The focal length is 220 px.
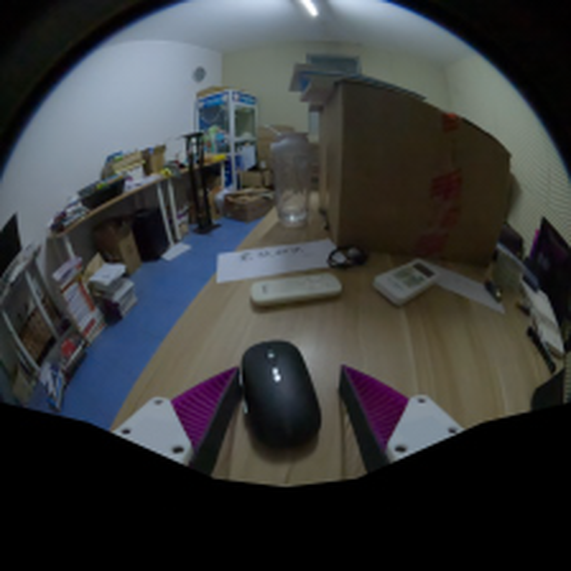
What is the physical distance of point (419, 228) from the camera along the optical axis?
1.128 ft

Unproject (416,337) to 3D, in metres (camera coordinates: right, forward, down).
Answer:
(0.156, 0.229, 0.063)

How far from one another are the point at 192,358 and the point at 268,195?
2743 millimetres

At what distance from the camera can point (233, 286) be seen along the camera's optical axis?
12.44 inches

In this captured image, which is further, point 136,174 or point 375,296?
point 136,174

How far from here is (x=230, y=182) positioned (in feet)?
9.59

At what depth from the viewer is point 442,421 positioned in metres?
0.07

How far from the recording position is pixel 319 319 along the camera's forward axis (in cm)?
26.0

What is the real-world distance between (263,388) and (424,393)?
0.515 ft

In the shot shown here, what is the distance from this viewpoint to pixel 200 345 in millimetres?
228

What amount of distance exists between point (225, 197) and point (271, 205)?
23.70 inches

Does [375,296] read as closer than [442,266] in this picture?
Yes

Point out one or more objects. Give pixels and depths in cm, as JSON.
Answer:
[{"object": "black computer mouse", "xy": [276, 396], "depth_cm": 14.4}, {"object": "pale flat mat", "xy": [274, 258], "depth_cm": 37.7}, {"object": "blue floor", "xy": [159, 307], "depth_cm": 135.6}, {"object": "wooden table", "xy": [383, 332], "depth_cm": 23.9}, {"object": "big cardboard box", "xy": [409, 166], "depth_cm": 28.3}, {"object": "white keyboard", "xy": [296, 291], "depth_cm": 28.3}]

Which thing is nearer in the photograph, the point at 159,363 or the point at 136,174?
the point at 159,363

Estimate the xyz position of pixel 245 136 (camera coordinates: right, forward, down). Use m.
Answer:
(-0.626, 2.894, -2.328)

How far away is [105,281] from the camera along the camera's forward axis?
3.434 ft

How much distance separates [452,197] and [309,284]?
12.23 inches

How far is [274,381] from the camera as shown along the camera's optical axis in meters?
0.15
